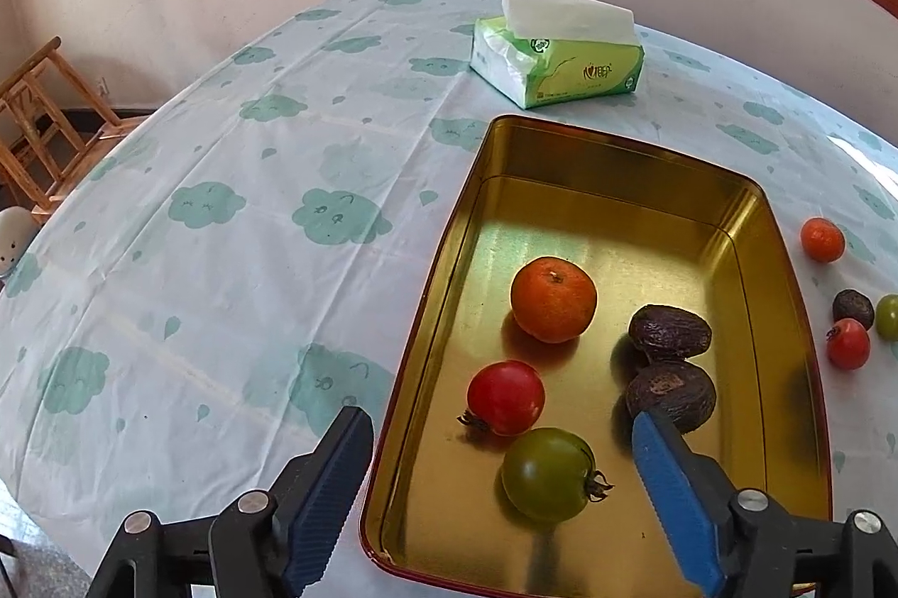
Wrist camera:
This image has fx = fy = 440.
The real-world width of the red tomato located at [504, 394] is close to 31 mm.
